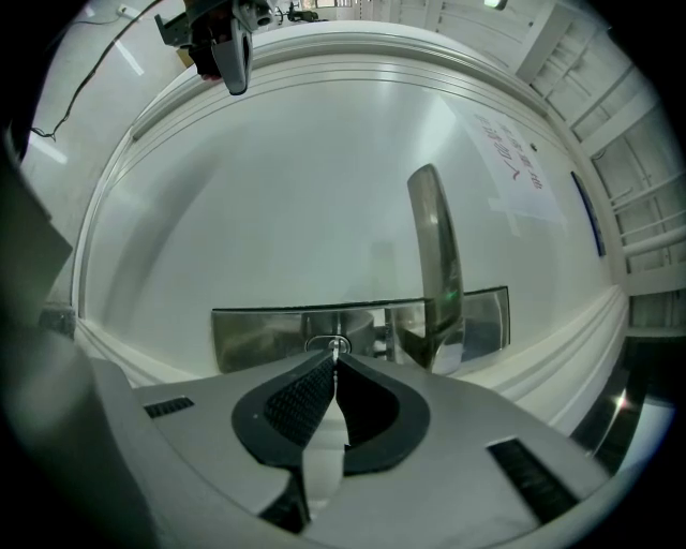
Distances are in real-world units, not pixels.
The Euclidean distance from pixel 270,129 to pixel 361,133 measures 0.142 meters.
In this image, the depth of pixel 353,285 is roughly 0.152 meters.
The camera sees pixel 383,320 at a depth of 0.137 meters.
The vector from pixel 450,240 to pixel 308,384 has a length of 0.108 meters.
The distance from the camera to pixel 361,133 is 0.183 meters.
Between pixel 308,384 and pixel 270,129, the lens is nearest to pixel 308,384.
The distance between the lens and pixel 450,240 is 0.081 meters.
